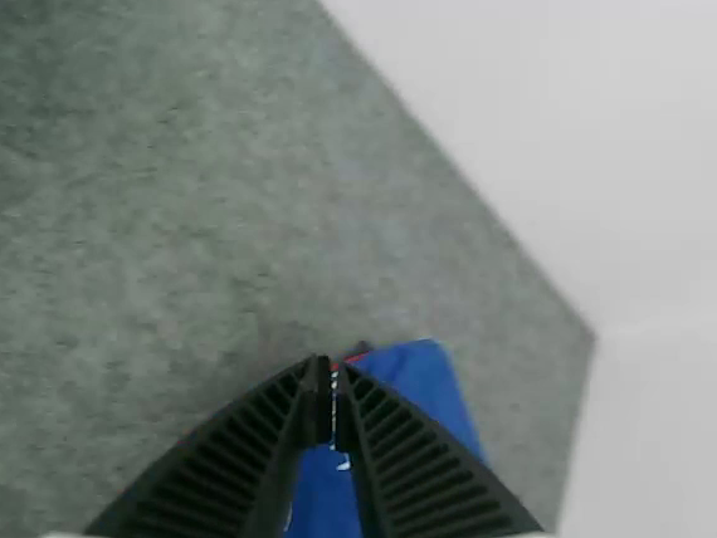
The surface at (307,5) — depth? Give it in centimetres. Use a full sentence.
The surface at (307,5) lies at roughly 50.0cm from the camera.

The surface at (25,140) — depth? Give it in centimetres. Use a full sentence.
The surface at (25,140) lies at roughly 32.4cm from the camera.

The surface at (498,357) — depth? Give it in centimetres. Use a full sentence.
The surface at (498,357) lies at roughly 55.0cm from the camera.

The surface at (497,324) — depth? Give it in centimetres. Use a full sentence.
The surface at (497,324) lies at roughly 56.2cm from the camera.

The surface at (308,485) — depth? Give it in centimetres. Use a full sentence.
The surface at (308,485) lies at roughly 34.1cm from the camera.

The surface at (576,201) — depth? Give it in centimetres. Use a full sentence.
The surface at (576,201) lies at roughly 57.3cm from the camera.

